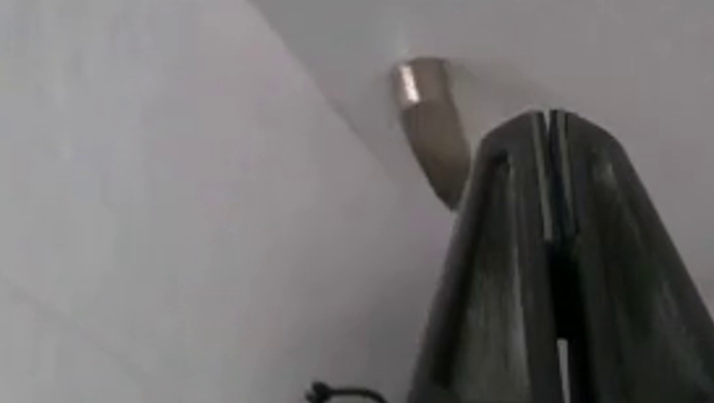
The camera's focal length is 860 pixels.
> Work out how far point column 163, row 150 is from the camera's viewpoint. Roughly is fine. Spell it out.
One hundred ten centimetres.
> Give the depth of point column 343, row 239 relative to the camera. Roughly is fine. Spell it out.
One hundred two centimetres.
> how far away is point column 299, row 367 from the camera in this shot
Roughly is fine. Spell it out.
One hundred one centimetres.
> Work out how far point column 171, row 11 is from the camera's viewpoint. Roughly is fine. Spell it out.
One hundred fourteen centimetres.
